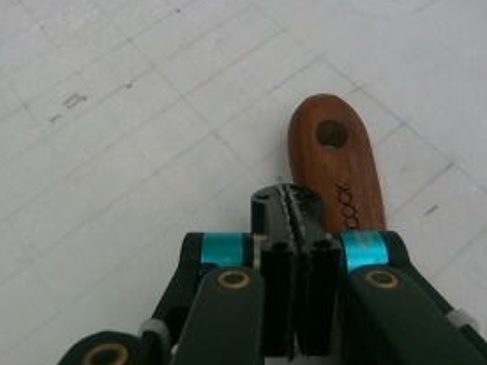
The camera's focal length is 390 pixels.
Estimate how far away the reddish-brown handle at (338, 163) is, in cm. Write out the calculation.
True size ≈ 2.3 cm
Endpoints: (292, 173), (373, 157)
Apparent size = √((373 - 292)² + (173 - 157)²) = 83 px
Depth = focal length · true size / apparent size = 390 · 2.3 / 83 = 10.8 cm
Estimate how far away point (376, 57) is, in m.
0.134
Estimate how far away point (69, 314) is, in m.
0.108
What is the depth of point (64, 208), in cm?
12.3
